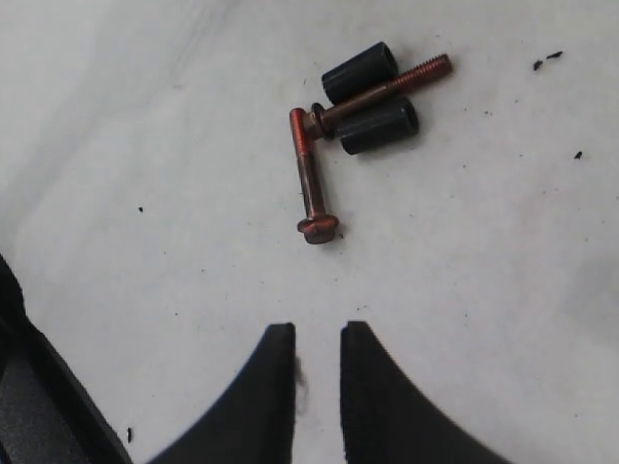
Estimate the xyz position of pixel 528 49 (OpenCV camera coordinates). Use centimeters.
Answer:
(8.7, -7.2, 19.8)

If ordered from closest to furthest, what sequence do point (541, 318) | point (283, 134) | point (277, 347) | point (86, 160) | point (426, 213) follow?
1. point (277, 347)
2. point (541, 318)
3. point (426, 213)
4. point (283, 134)
5. point (86, 160)

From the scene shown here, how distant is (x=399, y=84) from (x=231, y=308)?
14.3 cm

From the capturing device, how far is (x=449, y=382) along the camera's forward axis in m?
0.206

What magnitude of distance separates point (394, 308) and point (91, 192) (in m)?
0.234

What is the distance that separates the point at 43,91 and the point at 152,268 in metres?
0.196

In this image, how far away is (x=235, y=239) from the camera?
0.275m

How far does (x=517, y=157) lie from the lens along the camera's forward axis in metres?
0.197

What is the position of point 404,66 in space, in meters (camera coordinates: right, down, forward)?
(0.044, -0.077, 0.231)

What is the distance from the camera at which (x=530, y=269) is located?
192mm

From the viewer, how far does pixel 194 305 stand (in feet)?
0.936

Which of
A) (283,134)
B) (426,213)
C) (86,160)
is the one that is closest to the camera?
(426,213)

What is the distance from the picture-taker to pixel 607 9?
182mm

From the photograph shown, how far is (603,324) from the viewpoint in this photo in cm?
17.8

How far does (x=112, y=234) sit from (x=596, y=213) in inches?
10.89

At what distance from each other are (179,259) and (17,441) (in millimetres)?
175

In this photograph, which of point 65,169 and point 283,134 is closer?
point 283,134

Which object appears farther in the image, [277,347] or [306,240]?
[306,240]

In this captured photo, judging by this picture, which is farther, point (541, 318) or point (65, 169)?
point (65, 169)

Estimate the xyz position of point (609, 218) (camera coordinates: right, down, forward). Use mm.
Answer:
(106, -5, 179)

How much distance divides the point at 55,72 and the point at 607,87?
376 millimetres

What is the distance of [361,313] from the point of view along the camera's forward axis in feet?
0.753

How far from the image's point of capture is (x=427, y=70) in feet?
0.710
